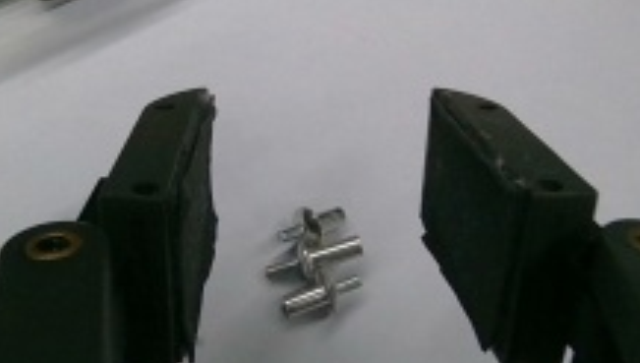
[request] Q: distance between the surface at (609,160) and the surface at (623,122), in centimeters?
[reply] approximately 1.7 centimeters
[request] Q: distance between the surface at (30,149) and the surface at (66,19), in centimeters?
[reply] approximately 4.0 centimeters
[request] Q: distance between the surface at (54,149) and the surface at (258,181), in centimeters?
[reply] approximately 4.7 centimeters
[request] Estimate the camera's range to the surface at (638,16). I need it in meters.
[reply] approximately 0.214 meters
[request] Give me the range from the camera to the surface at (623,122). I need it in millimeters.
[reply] approximately 188 millimeters
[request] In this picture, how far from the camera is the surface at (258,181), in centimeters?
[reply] approximately 15.1 centimeters
